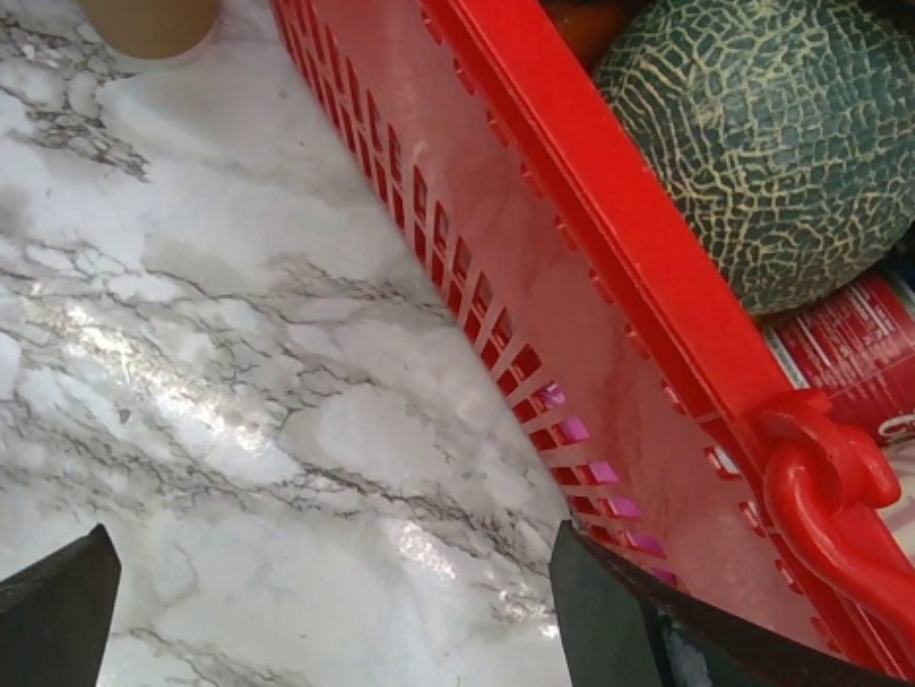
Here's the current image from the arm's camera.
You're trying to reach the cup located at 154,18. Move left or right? left
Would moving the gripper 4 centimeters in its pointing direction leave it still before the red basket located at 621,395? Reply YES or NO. YES
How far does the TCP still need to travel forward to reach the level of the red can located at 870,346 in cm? 12.5 centimeters
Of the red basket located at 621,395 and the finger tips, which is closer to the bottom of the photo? the finger tips
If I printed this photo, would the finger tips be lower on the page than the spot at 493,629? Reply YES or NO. NO
